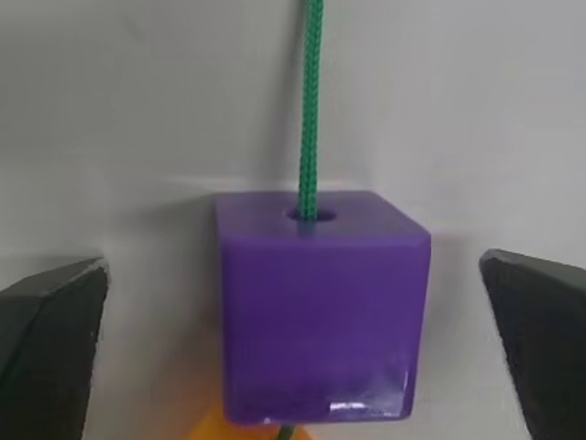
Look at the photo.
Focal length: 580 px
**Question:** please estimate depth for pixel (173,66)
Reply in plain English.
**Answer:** The z-distance from the camera to pixel (173,66) is 0.095 m.

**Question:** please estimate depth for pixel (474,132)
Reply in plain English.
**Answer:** The z-distance from the camera to pixel (474,132) is 0.105 m.

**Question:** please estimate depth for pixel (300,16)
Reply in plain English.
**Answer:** The z-distance from the camera to pixel (300,16) is 0.094 m.

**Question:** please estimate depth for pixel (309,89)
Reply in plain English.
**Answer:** The z-distance from the camera to pixel (309,89) is 0.096 m.

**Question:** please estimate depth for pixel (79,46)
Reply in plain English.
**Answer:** The z-distance from the camera to pixel (79,46) is 0.092 m.

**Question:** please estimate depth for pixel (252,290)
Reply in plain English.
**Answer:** The z-distance from the camera to pixel (252,290) is 0.082 m.

